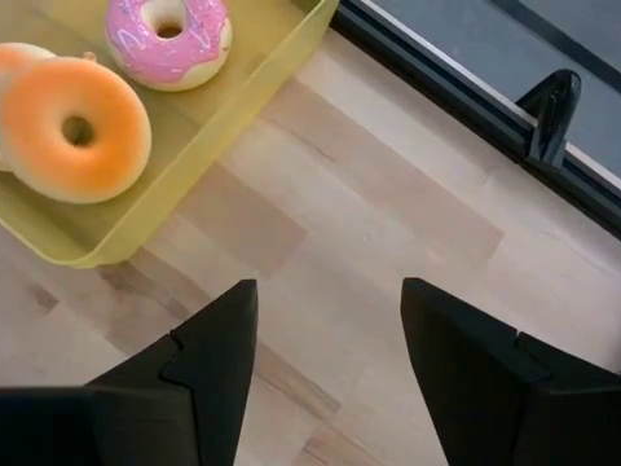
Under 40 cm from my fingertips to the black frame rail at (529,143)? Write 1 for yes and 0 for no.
1

